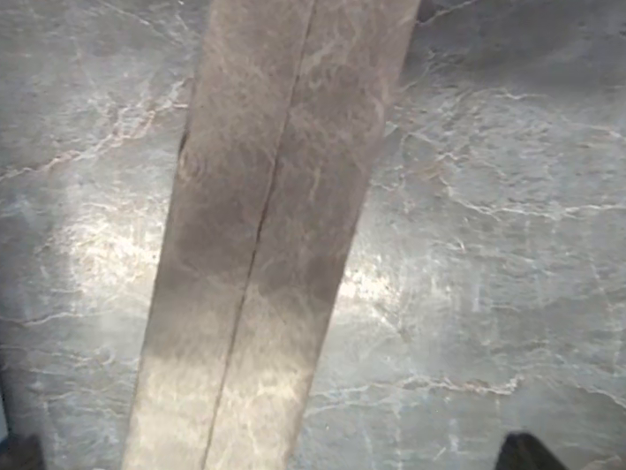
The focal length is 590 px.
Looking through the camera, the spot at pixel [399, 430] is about 21 cm away.
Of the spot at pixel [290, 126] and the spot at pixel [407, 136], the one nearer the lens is the spot at pixel [290, 126].
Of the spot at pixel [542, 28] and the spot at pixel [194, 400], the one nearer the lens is the spot at pixel [194, 400].
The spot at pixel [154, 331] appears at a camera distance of 12 cm.
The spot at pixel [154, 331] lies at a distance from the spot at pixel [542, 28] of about 12 cm.
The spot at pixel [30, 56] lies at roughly 16 cm from the camera.
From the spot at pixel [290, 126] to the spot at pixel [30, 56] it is 10 cm.
